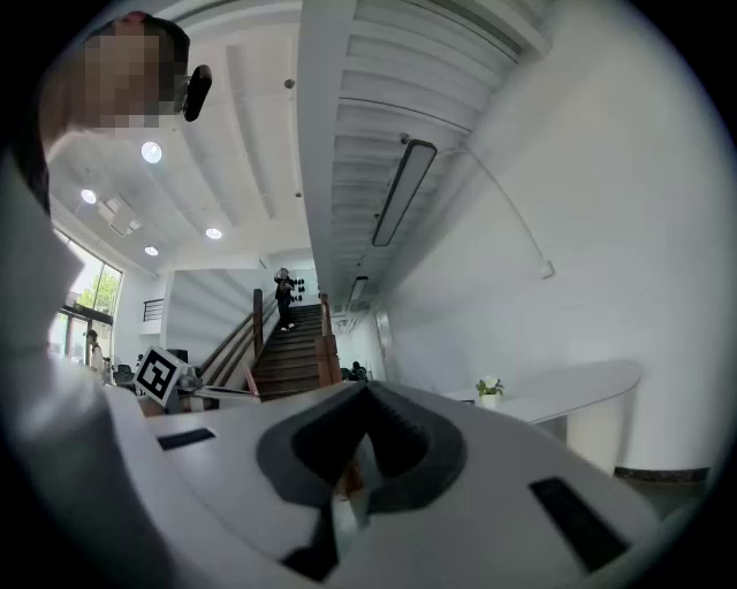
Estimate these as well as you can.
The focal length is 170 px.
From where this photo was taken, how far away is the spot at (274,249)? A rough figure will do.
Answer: 5.3 m
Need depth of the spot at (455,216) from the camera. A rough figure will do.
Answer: 1.5 m
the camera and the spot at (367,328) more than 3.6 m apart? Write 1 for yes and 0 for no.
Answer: 1
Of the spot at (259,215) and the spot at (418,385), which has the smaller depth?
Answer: The spot at (418,385)
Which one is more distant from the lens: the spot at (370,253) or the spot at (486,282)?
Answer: The spot at (370,253)
